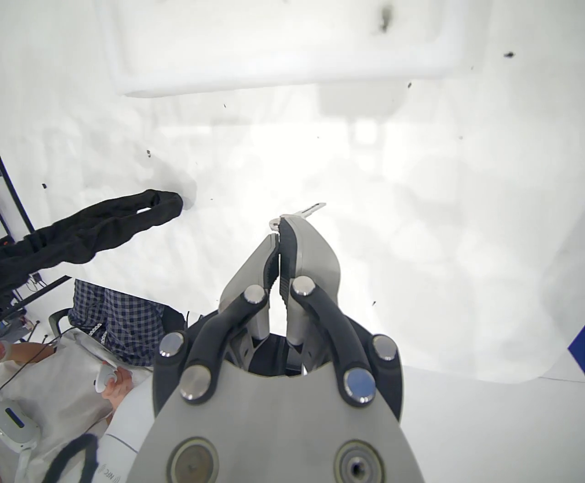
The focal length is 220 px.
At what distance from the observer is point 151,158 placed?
0.287 metres

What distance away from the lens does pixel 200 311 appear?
0.405 metres

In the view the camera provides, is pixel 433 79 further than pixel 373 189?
No

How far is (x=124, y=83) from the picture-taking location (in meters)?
0.208

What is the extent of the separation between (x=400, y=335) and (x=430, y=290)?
80 millimetres

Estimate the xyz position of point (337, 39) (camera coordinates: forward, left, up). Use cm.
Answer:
(14.5, -3.8, 13.8)

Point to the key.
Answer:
[311,210]

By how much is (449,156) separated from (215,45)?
0.219 m

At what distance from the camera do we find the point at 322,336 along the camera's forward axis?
0.071 metres

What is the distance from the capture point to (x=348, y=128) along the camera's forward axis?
195 millimetres

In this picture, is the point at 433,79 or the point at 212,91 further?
the point at 212,91

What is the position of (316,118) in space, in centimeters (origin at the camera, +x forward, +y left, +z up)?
(20.1, -3.0, 10.8)

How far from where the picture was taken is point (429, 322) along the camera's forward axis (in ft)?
0.834

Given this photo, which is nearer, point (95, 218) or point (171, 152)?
point (95, 218)

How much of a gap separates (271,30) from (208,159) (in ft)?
0.481

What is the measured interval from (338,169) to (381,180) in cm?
4.2

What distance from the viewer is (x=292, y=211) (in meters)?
0.253

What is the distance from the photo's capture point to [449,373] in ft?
0.905
